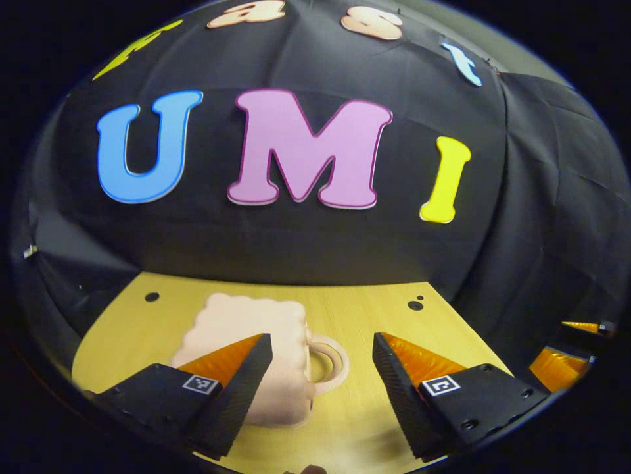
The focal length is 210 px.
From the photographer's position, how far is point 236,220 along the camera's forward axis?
492mm

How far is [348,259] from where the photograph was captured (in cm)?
61.7

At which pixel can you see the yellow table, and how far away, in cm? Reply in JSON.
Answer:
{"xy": [377, 316], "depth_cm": 56.7}

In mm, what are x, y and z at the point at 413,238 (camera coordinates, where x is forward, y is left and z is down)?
(591, -291, 5)

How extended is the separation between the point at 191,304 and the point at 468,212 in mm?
923

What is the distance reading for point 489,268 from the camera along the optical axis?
2.055 ft

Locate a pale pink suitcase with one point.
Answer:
(246,332)

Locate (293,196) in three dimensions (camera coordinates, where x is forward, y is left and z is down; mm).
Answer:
(473, 51, -104)

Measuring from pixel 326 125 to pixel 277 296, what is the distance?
0.546m

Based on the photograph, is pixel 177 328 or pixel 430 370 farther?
pixel 177 328

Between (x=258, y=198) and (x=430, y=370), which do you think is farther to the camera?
(x=258, y=198)

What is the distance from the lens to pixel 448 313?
56.7 cm

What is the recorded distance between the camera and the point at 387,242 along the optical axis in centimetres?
58.9

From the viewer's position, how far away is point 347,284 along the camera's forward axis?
2.273ft

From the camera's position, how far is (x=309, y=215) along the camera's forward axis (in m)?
0.510

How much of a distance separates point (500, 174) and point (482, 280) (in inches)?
19.23

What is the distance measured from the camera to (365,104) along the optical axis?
382mm

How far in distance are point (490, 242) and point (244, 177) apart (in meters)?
0.863

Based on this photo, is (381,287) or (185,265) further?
(381,287)
